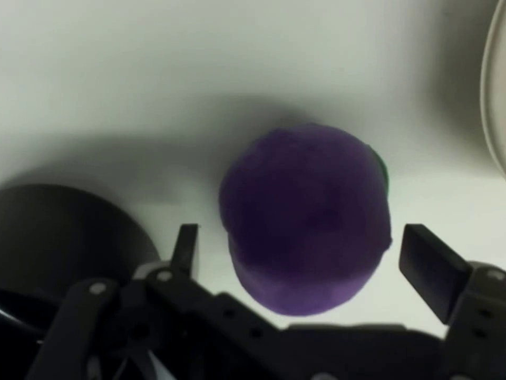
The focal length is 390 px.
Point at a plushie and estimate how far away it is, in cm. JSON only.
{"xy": [305, 221], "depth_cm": 13.3}
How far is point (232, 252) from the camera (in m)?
0.155
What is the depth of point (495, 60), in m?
0.136
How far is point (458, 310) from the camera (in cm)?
9.2
